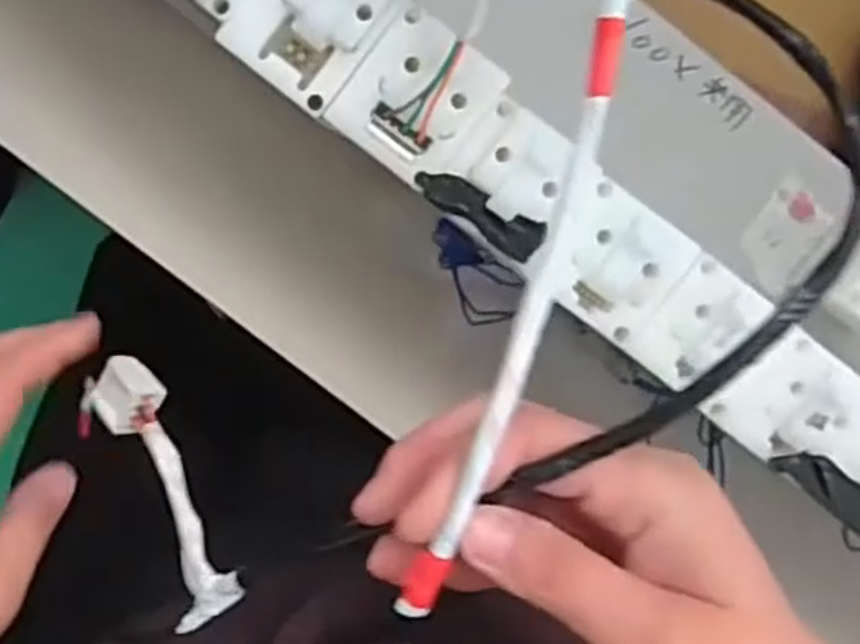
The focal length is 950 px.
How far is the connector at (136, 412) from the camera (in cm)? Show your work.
Edges: (102, 364), (219, 615)
Real size ≈ 10.1 cm
Size in pixels = sqrt((219 - 102)^2 + (615 - 364)^2) = 277 px
Depth = focal length * real size / size in pixels = 950 * 10.1 / 277 = 34.6 cm
